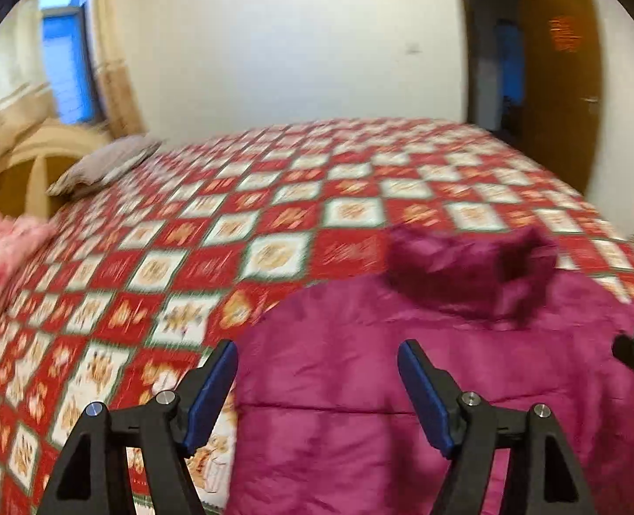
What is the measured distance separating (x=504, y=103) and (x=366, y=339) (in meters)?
4.038

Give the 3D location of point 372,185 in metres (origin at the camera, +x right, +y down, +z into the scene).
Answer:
(0.097, -0.127, 0.460)

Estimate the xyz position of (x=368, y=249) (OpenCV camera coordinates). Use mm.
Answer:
(62, -10, 320)

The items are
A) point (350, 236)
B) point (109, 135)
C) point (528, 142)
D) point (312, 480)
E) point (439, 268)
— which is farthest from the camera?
point (528, 142)

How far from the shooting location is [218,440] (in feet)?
0.505

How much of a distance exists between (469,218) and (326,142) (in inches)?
19.34

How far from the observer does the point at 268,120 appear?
1.659m

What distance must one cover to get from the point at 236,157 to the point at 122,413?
73.8 centimetres

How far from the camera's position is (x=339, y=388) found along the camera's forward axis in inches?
6.40

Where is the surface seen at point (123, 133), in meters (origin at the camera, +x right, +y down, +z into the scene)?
(-1.128, -0.748, 1.167)

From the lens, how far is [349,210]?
1.301ft

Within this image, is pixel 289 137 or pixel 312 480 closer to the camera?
pixel 312 480

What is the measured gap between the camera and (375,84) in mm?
1509

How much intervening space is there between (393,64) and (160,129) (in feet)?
5.594

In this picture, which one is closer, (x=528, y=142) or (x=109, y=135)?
(x=109, y=135)

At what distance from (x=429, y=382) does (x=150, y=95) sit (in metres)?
2.224

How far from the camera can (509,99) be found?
2.420 m

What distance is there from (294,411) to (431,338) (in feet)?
0.363

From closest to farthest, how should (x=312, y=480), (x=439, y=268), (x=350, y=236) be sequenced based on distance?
(x=312, y=480) → (x=439, y=268) → (x=350, y=236)

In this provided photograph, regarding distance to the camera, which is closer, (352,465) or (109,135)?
(352,465)

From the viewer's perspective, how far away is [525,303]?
17.6cm

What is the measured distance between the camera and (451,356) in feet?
0.546

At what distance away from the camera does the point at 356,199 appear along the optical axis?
421mm
